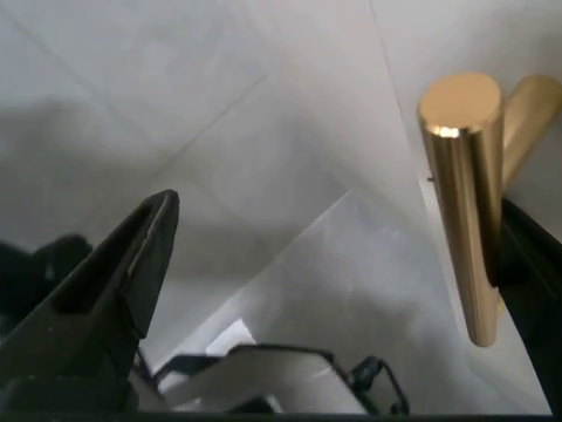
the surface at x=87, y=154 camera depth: 66.0 centimeters
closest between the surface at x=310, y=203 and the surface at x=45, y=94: the surface at x=45, y=94
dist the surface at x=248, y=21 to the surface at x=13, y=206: 50.1 centimeters
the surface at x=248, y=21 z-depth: 58.0 centimeters
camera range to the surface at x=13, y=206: 66.7 centimeters
